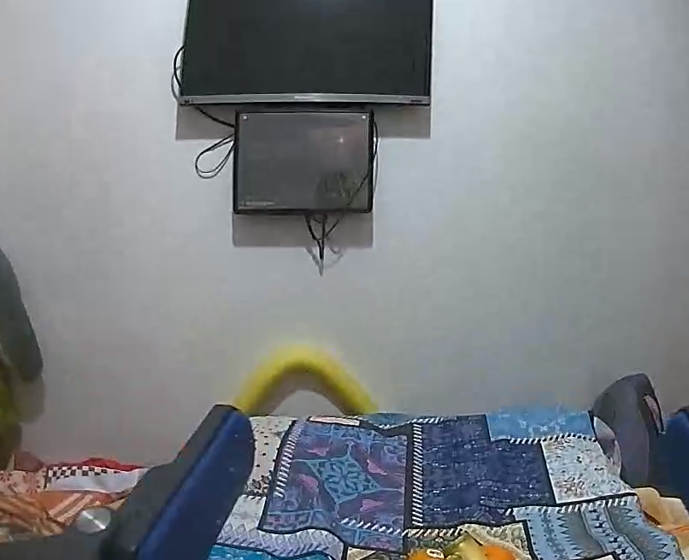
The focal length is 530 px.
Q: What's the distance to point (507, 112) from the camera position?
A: 152 cm.
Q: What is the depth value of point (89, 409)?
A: 156 cm.
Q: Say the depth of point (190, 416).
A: 159 cm.
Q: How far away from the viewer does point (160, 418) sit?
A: 158 cm.
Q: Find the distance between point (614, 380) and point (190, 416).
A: 146 cm.
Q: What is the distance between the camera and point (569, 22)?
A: 148 cm.
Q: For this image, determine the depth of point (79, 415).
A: 157 cm.
